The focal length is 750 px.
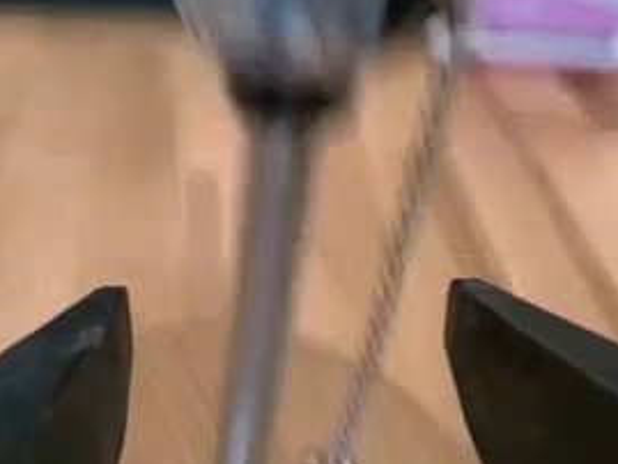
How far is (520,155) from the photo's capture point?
0.36m

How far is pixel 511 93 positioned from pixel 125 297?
0.35 meters

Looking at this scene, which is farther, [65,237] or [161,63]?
[161,63]

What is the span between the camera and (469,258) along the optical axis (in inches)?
11.80

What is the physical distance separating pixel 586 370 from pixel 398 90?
1.094 feet

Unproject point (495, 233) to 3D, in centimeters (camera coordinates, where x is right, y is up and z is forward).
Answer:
(7.5, 0.0, 31.5)

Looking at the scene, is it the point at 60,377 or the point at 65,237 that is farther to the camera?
the point at 65,237

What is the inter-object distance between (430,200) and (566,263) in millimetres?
58

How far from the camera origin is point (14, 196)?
0.29 metres

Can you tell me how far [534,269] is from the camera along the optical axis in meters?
0.30

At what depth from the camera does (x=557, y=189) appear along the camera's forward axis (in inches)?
13.60

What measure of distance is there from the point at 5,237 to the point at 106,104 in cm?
10.6

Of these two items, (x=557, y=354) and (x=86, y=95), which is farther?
(x=86, y=95)

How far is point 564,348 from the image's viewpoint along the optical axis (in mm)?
84

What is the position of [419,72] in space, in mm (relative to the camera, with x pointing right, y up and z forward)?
(60, 90, 419)

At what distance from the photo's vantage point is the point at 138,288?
26.0 centimetres

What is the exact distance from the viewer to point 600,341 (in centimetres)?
8.8
